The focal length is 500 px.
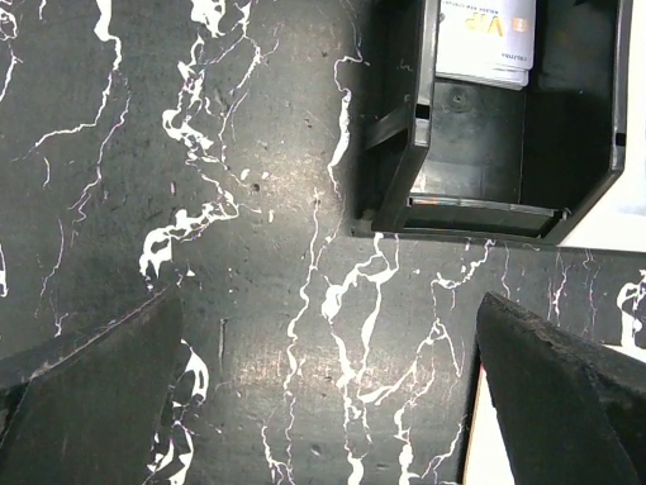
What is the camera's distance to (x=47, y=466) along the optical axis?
0.082m

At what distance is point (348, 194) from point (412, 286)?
0.232ft

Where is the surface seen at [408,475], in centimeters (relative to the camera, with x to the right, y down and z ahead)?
(5.4, 14.8, 31.4)

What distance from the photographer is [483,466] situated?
31.7cm

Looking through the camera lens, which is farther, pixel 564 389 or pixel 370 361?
pixel 370 361

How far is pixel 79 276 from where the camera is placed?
10.72 inches

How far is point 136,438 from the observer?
4.59 inches

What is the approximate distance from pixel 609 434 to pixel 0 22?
0.321 meters

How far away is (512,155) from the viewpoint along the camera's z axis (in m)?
0.325

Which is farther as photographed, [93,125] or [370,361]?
[370,361]

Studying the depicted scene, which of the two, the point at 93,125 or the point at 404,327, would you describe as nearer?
the point at 93,125

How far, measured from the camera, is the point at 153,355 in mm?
127

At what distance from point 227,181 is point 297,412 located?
143mm

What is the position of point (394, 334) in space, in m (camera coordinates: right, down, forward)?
(0.045, 0.058, 0.311)

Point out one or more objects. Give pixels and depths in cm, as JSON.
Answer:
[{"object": "card holder", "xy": [476, 157], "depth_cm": 31.9}, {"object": "silvery card", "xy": [485, 31], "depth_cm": 30.6}]

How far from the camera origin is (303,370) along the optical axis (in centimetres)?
29.9

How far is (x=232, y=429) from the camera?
0.953ft

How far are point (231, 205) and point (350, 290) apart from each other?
0.087m
